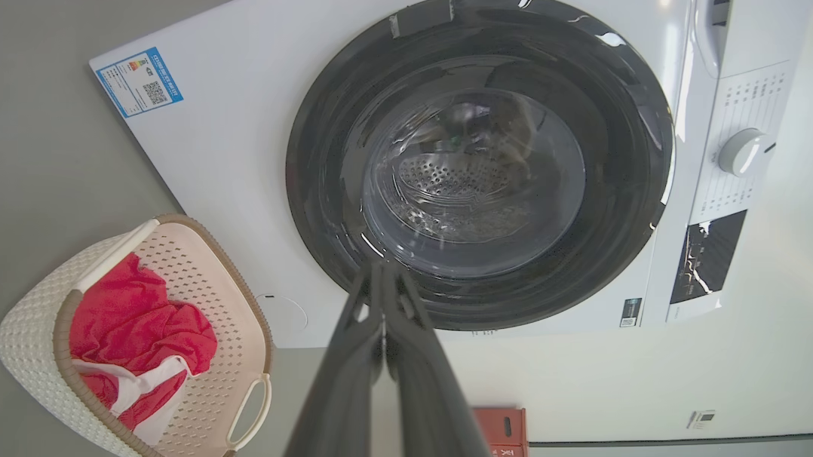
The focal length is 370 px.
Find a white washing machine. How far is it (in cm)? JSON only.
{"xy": [491, 120], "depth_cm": 45.2}
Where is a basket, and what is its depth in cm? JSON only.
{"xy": [176, 248], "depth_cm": 48.9}
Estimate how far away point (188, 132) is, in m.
0.51
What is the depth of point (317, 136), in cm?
45.6
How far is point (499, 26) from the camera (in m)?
0.35
